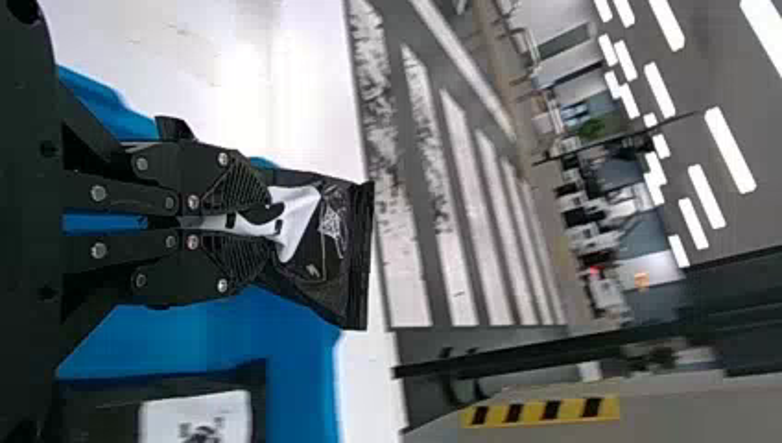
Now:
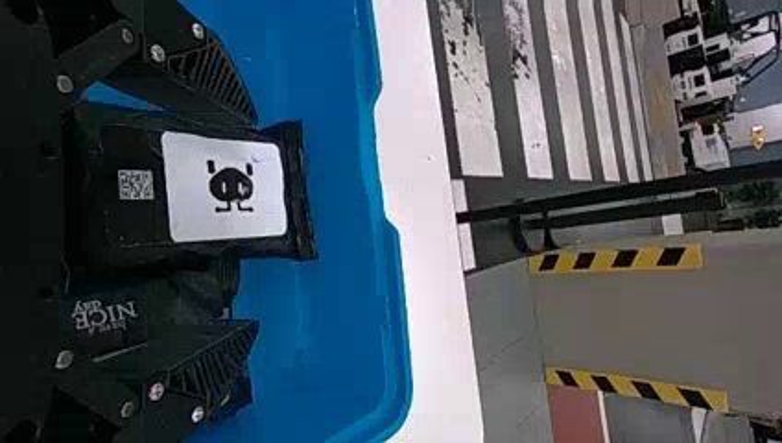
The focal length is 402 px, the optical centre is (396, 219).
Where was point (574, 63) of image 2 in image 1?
[486, 219]
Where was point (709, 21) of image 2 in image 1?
[588, 187]
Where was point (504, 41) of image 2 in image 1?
[427, 202]
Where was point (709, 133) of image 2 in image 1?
[602, 279]
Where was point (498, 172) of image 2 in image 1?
[426, 322]
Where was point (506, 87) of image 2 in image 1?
[430, 242]
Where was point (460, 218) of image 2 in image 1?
[394, 373]
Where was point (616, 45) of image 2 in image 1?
[520, 204]
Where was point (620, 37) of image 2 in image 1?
[522, 198]
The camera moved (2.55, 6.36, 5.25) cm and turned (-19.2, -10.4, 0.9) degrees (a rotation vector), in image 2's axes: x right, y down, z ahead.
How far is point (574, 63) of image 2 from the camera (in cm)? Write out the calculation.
In image 1: (486, 219)
Lens distortion: small
Corrected for the turn = (486, 219) rotated by (19.2, 10.4, -0.9) degrees = (575, 72)
Parallax in y = 72 - 63 = 9 px, too small to triangulate
Depth ~ 338.9 cm
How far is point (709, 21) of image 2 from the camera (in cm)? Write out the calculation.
In image 1: (588, 187)
Lens distortion: small
Corrected for the turn = (588, 187) rotated by (19.2, 10.4, -0.9) degrees = (711, 24)
Parallax in y = 24 - 21 = 3 px, too small to triangulate
Depth ~ 579.2 cm
